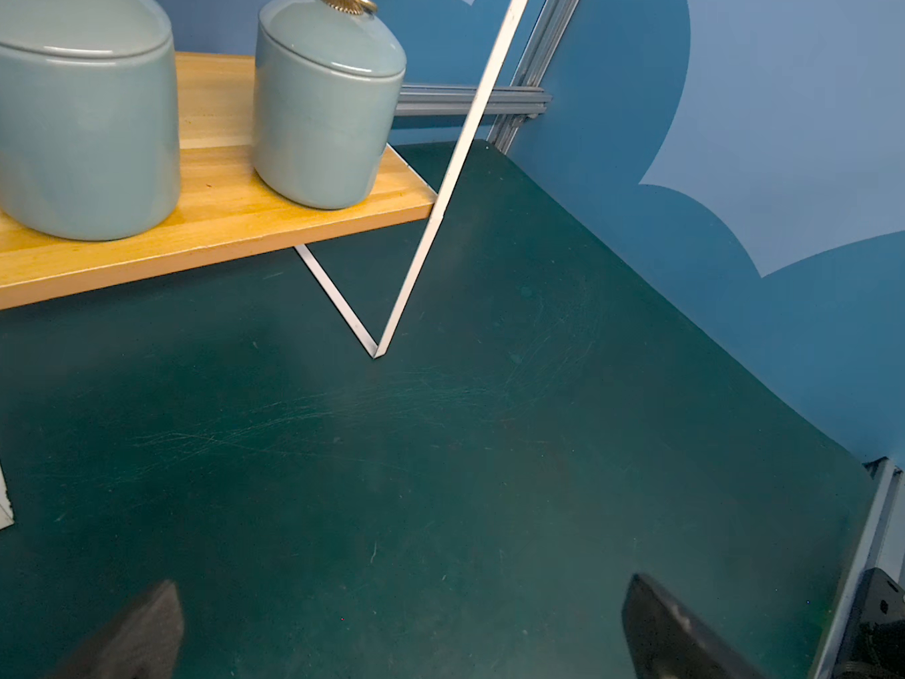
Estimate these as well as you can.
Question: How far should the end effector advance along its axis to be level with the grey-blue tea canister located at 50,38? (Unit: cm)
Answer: 10.4

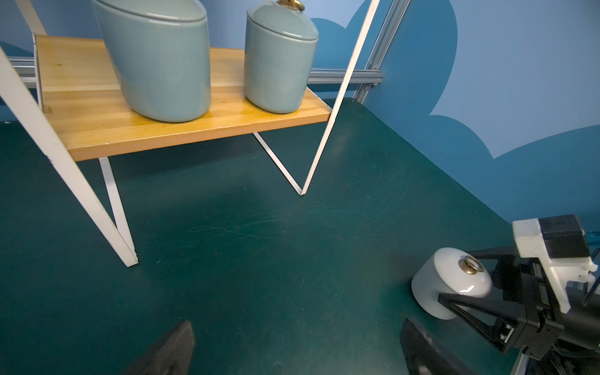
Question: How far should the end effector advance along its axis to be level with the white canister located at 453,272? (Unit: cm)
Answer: 15.2

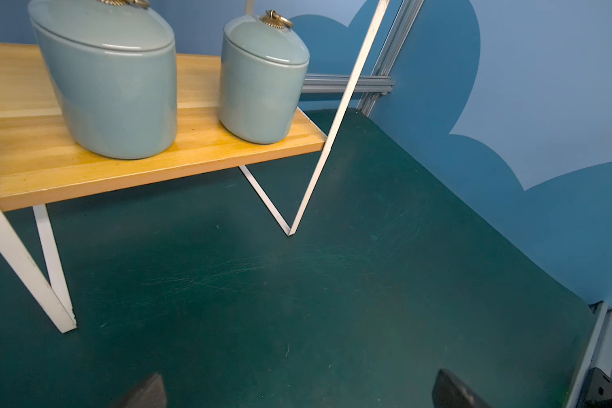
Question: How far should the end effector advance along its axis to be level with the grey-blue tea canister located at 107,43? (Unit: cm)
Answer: 11.3

